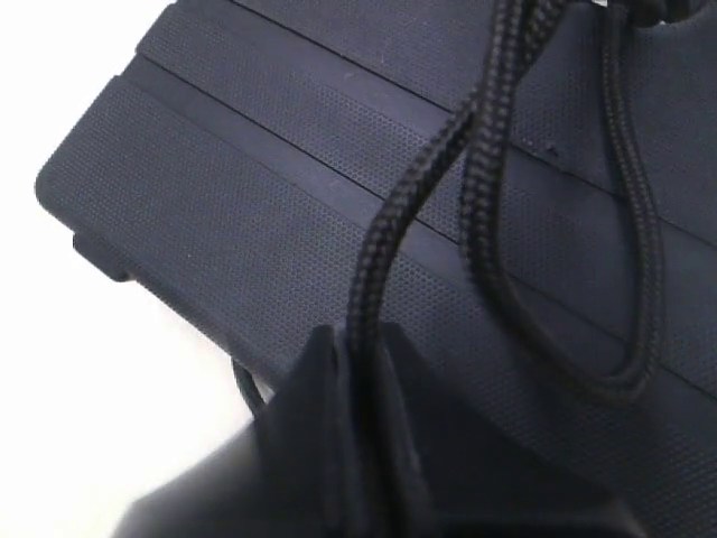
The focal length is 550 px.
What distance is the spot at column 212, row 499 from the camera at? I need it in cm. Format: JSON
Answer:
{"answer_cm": 5.9}
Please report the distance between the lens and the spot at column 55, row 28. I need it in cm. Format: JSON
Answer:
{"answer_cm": 33.6}
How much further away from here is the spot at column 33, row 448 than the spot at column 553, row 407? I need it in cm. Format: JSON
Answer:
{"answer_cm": 11.0}
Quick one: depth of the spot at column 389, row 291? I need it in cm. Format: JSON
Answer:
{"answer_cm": 17.5}
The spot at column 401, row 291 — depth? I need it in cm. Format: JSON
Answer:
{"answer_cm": 17.5}
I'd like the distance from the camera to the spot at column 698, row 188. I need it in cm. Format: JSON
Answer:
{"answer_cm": 16.4}
